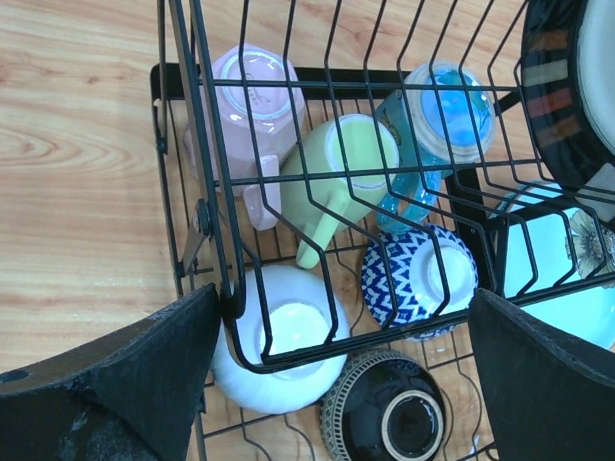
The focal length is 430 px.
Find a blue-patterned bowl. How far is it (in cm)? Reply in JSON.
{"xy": [412, 259], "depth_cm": 37.4}
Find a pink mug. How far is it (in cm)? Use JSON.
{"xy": [267, 99], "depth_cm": 27.6}
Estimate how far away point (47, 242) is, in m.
0.334
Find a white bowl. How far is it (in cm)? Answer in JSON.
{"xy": [282, 392], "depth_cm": 30.4}
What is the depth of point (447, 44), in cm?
52.7
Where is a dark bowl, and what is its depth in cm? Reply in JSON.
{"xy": [382, 412], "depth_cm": 32.7}
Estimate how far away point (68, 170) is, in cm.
34.8
